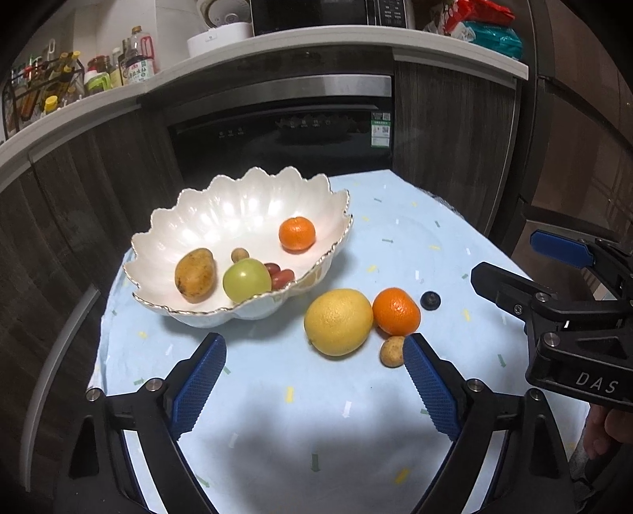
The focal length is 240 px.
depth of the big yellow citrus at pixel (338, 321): 0.179m
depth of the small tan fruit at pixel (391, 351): 0.182m
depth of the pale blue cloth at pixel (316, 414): 0.165m
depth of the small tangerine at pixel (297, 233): 0.282m
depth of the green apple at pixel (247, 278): 0.217m
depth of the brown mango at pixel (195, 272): 0.236m
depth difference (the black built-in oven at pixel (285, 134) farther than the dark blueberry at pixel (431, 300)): 0.280m
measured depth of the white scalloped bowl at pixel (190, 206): 0.333m
